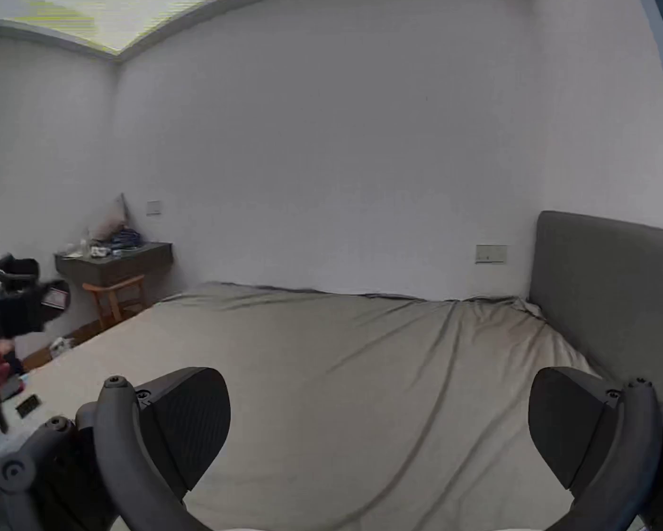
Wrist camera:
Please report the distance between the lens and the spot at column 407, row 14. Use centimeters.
97.9 cm
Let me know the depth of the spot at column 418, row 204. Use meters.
1.251 m
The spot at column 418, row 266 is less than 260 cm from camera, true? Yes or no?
yes
